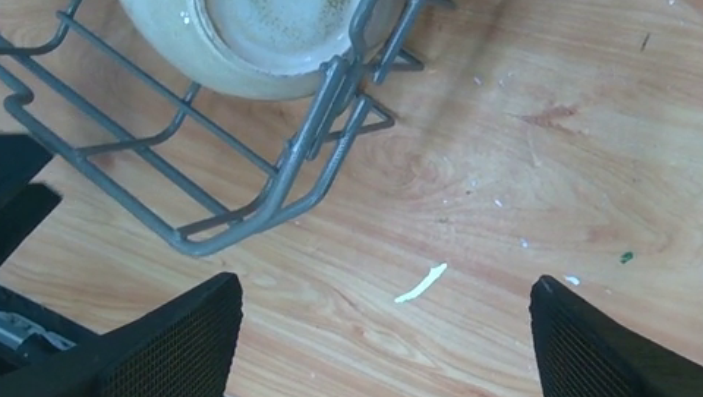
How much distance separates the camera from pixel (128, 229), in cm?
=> The camera is 38.6 centimetres from pixel (128, 229).
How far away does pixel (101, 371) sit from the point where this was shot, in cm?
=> Estimated at 8.9 centimetres.
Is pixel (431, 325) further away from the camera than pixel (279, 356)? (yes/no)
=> no
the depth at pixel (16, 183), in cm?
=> Its depth is about 23.9 centimetres.
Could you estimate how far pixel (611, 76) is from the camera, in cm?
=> Estimated at 24.6 centimetres.
